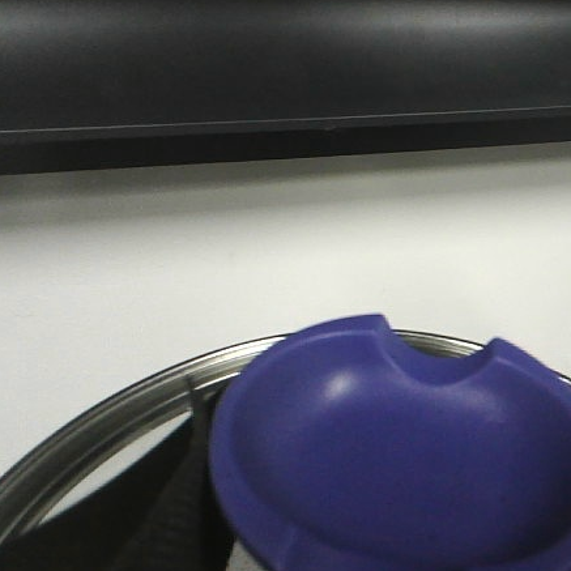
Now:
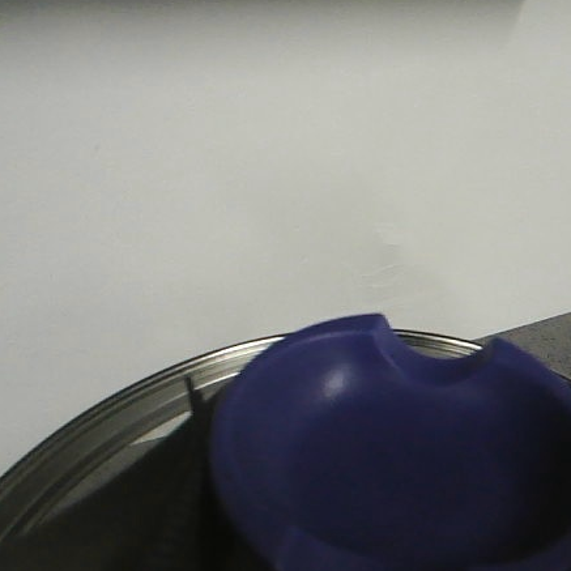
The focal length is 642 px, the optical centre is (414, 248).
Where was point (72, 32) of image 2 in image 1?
[381, 217]
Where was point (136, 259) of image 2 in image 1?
hidden
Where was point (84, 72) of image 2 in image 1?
[383, 242]
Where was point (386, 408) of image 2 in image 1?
moved
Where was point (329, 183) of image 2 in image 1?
[532, 317]
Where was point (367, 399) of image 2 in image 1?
moved
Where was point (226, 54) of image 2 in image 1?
[472, 227]
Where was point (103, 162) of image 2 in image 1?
[385, 300]
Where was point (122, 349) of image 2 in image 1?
hidden
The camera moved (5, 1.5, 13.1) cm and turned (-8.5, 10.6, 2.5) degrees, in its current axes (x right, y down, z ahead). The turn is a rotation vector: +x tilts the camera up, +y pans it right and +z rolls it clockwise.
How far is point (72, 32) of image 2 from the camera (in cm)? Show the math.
Same point in image 1: (381, 217)
Lens distortion: small
Without the rotation = (381, 217) rotated by (8.5, -10.6, -2.5) degrees = (254, 122)
Parallax in x = 254 − 72 = 182 px
Pixels from centre = 254 − 414 = -160 px
Depth = (focal length × move right − pixels from centre × move ahead) ÷ parallax = (642 × 5 − (-160) × 13.1) ÷ 182 = (3210 − (-2096)) ÷ 182 = 5306 ÷ 182 = 29.2 cm
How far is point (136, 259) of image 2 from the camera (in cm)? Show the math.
Same point in image 1: hidden, so can't triangulate
Depth ≈ 35.9 cm
